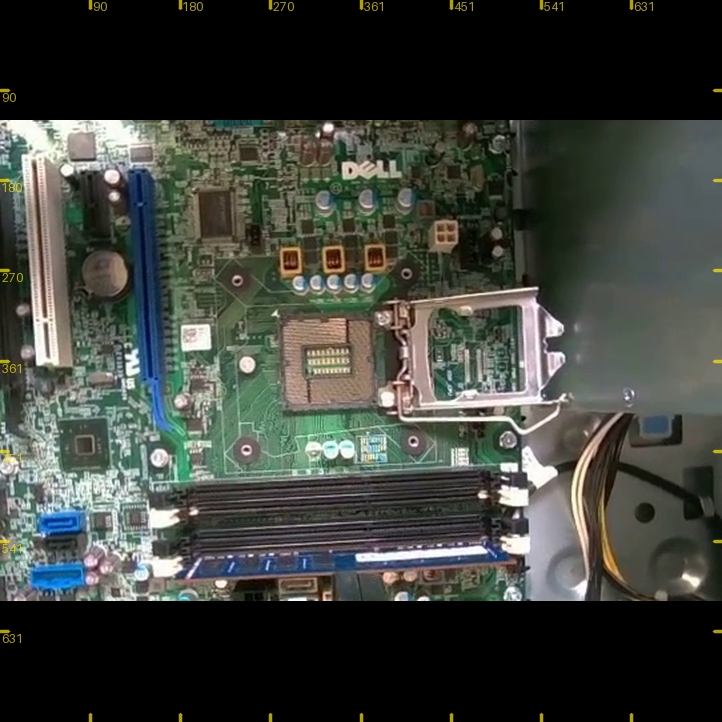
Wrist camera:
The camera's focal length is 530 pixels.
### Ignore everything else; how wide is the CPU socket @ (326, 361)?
1.6 inches

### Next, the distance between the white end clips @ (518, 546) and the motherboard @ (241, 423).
5.2 inches

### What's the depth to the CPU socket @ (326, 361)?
9.2 inches

